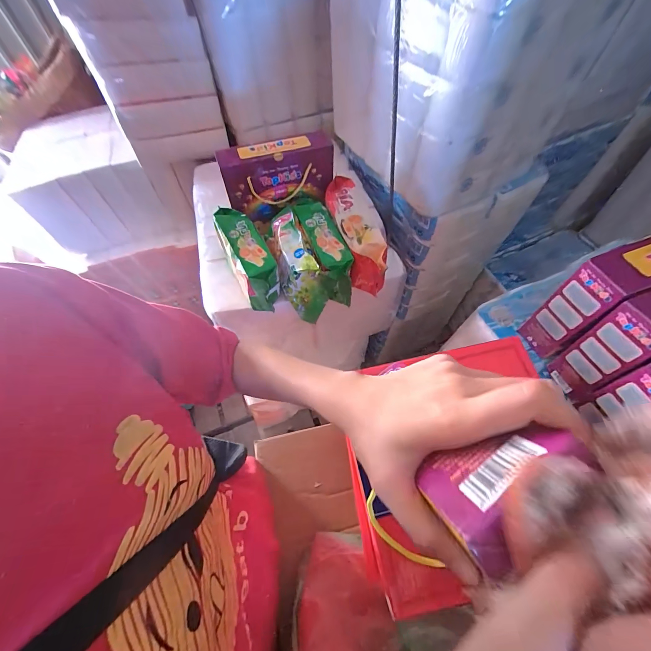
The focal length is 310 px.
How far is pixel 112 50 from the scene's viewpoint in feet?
2.25

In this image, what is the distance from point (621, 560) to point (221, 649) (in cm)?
29.5

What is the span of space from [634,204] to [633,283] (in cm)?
108.0

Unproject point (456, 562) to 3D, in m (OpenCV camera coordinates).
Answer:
(0.061, 0.110, 0.144)

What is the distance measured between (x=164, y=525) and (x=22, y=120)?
142.5cm

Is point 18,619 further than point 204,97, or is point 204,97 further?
point 204,97

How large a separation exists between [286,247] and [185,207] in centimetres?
64.2

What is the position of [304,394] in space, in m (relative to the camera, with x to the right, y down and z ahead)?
(-0.017, 0.056, 0.254)

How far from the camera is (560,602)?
10.7 cm

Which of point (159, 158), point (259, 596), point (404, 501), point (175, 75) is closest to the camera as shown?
point (404, 501)

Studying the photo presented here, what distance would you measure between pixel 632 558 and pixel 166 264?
139.9cm

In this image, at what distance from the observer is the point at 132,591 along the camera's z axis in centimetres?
19.5

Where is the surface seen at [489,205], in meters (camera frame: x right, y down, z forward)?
(0.429, -0.314, 0.811)

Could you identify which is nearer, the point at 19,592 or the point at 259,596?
the point at 19,592

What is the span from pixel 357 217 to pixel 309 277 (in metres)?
0.17

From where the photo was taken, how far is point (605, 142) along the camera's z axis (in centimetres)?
101.5

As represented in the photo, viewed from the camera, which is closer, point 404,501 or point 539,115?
point 404,501

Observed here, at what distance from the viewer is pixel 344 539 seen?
0.54 meters

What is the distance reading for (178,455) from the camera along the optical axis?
0.841 ft

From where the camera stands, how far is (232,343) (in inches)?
14.53

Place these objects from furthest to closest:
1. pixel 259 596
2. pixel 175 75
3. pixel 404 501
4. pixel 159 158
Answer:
pixel 159 158, pixel 175 75, pixel 259 596, pixel 404 501

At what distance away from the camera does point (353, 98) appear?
2.459 feet

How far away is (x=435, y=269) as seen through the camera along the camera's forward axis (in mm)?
900
